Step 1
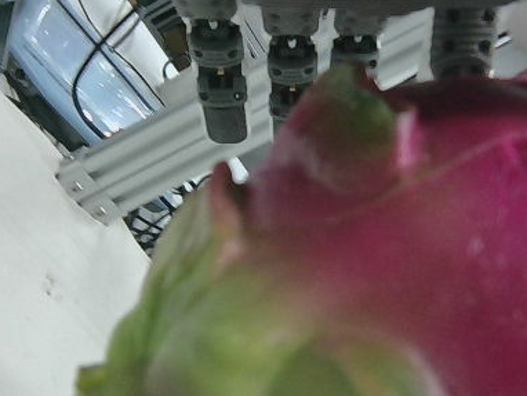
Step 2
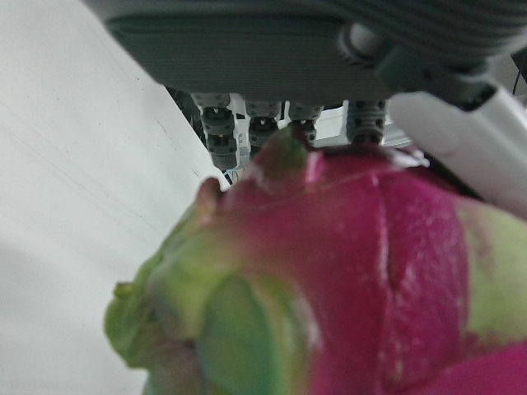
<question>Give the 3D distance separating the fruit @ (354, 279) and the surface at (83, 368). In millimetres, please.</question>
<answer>456 millimetres.</answer>
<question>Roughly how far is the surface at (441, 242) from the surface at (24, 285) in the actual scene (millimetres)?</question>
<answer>414 millimetres.</answer>
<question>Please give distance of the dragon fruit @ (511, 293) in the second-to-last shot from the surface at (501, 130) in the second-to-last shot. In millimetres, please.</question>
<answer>22 millimetres.</answer>
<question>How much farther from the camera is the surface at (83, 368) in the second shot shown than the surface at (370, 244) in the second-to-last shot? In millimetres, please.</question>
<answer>350 millimetres.</answer>
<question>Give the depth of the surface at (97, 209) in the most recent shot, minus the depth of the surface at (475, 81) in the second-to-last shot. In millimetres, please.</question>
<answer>412 millimetres.</answer>
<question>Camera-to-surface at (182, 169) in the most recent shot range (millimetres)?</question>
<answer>811 millimetres.</answer>
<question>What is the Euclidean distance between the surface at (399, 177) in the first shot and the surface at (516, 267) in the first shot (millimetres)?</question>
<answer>18 millimetres.</answer>
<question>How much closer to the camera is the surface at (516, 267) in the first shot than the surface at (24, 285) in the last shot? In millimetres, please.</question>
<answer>301 millimetres.</answer>
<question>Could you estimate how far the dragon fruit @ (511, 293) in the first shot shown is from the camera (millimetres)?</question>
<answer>75 millimetres.</answer>
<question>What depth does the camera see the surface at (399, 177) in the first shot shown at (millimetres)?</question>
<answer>83 millimetres.</answer>
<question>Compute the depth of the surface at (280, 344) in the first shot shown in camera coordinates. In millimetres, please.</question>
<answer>78 millimetres.</answer>
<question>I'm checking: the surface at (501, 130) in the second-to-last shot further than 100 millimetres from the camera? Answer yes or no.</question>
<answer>No.</answer>
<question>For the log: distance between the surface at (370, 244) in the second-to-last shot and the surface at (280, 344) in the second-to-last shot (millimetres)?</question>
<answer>17 millimetres.</answer>
